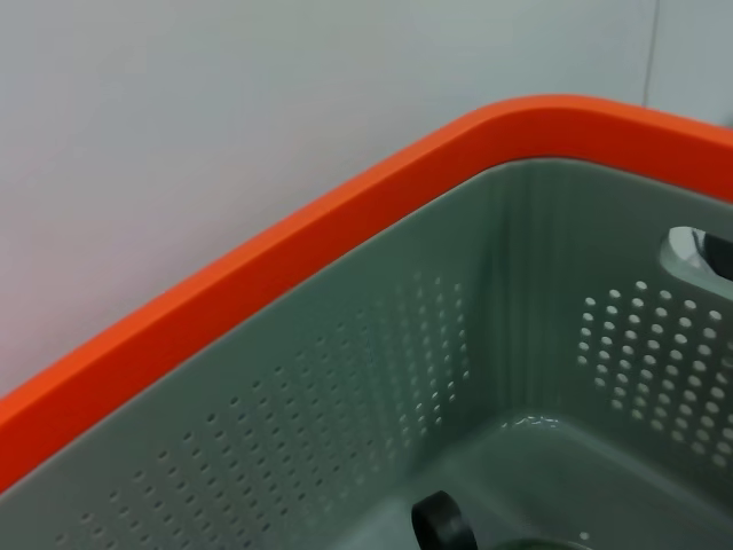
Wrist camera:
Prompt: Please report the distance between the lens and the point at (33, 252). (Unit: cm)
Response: ~21.6 centimeters

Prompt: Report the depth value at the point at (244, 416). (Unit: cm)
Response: ~26.1 centimeters

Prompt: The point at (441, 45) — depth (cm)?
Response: ~29.6 centimeters

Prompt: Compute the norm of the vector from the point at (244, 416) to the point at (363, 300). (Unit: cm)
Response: ~6.3 centimeters

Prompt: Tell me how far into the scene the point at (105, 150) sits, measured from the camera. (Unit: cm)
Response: ~21.7 centimeters

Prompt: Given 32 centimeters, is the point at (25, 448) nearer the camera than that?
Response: Yes

